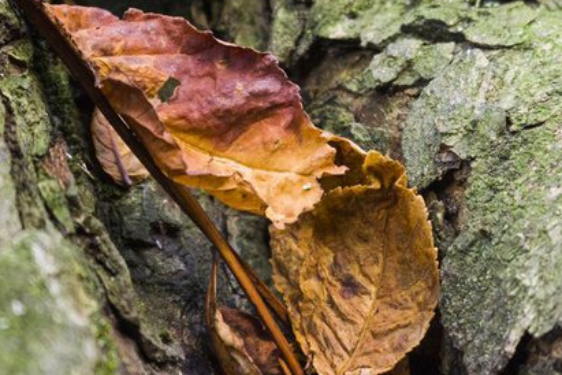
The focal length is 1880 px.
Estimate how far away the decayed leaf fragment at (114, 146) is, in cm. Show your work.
Endpoints: (92, 113), (146, 179)
Actual span ≈ 2.6 cm
Span in pixels = √((146 - 92)² + (179 - 113)²) = 85 px
Depth = focal length × actual span / span in pixels = 1880 × 2.6 / 85 = 57.5 cm
